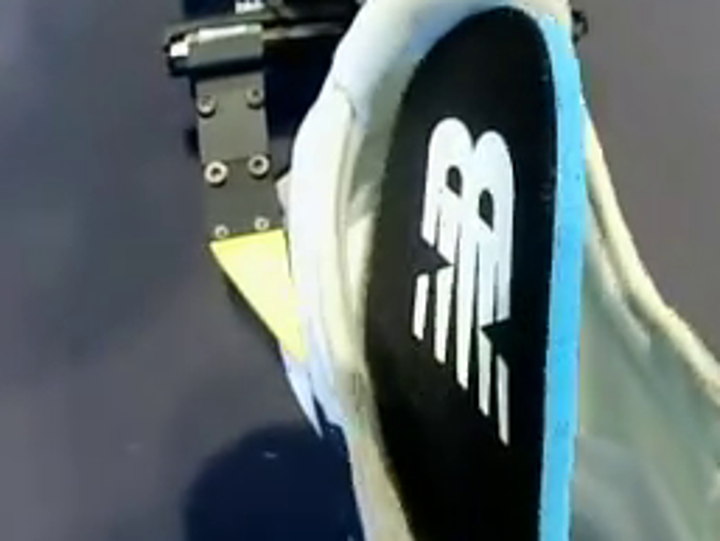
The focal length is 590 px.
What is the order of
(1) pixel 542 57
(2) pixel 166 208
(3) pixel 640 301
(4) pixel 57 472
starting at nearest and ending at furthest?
(1) pixel 542 57
(3) pixel 640 301
(4) pixel 57 472
(2) pixel 166 208

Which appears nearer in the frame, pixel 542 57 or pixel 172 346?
pixel 542 57

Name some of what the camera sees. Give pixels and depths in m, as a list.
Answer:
- black foam insole (474, 301): 0.103 m

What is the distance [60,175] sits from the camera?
20.6 cm

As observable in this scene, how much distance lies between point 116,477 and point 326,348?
104 millimetres

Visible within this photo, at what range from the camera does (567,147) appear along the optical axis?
0.282 ft

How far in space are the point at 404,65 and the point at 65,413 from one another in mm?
155

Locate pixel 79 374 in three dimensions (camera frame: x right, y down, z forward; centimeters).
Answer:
(-10.0, 3.1, 18.7)

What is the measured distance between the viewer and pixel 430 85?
12.0cm

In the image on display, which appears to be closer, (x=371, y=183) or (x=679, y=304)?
(x=371, y=183)

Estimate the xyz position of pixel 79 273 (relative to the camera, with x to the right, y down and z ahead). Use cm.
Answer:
(-10.3, -0.2, 19.7)

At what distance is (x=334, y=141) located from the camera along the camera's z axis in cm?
12.6

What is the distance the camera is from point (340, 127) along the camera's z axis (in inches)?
4.91

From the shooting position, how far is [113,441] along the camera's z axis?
0.18 metres

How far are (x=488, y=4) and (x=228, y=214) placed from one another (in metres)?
0.08

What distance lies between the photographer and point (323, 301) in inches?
5.08

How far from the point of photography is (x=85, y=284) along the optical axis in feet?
0.64
